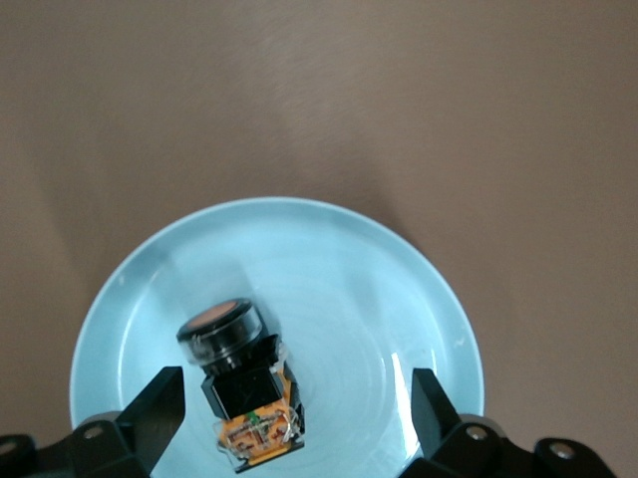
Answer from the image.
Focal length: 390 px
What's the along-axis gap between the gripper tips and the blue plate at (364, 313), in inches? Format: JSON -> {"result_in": 0.9}
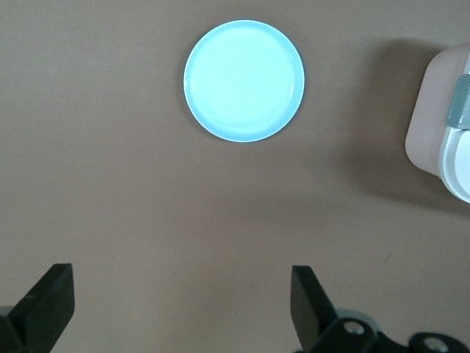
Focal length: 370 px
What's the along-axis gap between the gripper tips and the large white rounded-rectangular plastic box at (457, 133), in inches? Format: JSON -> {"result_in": 11.4}
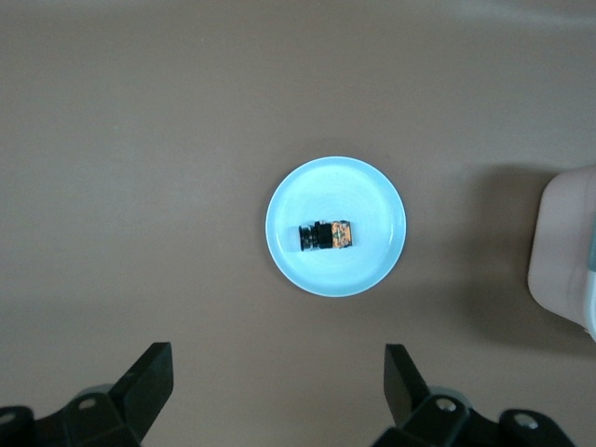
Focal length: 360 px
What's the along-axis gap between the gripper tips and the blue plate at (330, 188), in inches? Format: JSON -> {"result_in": 13.1}
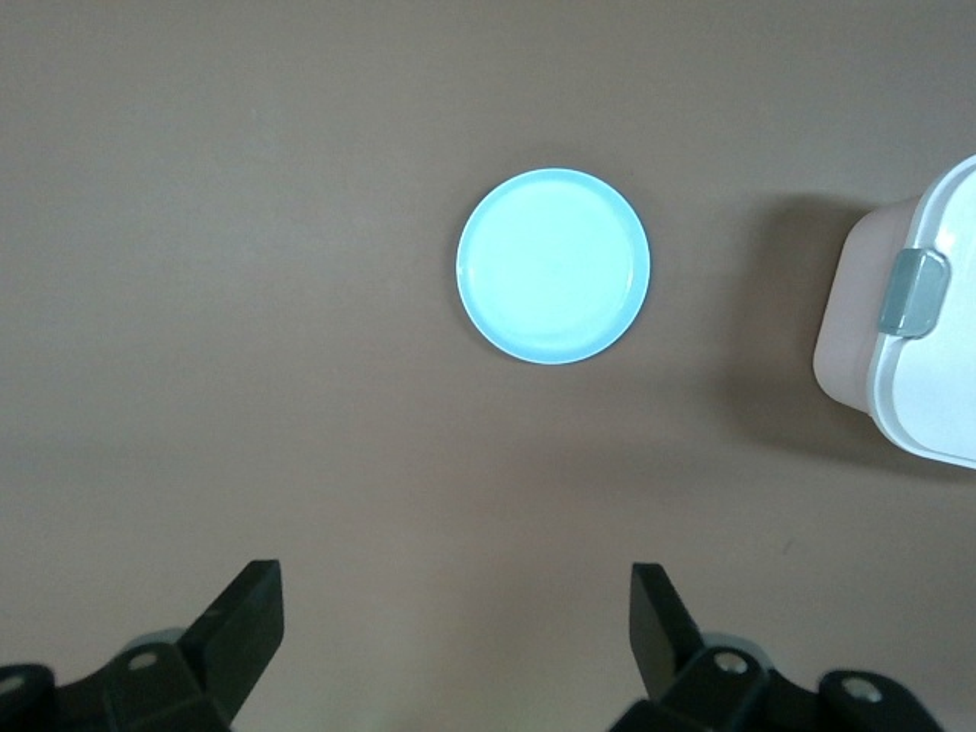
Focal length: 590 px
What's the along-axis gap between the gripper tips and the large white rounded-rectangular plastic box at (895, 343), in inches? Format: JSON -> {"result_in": 11.4}
